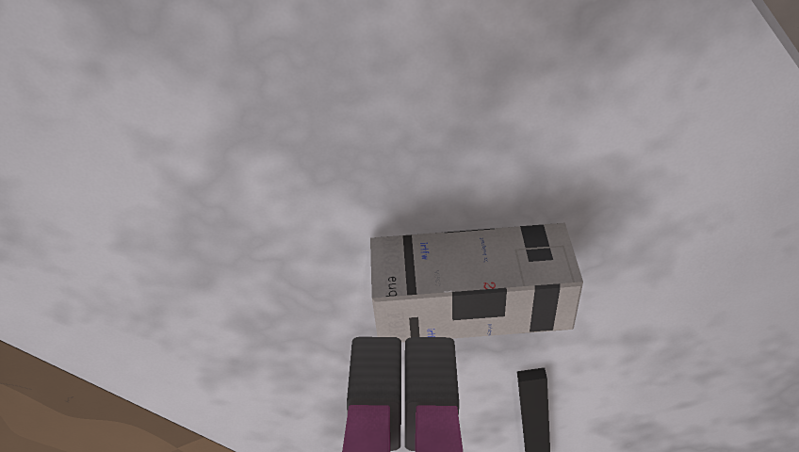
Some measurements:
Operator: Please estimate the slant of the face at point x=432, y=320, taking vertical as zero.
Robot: 90 degrees
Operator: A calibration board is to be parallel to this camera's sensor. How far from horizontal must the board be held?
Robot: 46 degrees
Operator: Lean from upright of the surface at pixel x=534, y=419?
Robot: 90 degrees
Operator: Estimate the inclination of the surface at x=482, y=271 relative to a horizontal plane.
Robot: 90 degrees
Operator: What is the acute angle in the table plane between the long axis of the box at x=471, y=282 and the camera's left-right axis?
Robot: 3 degrees
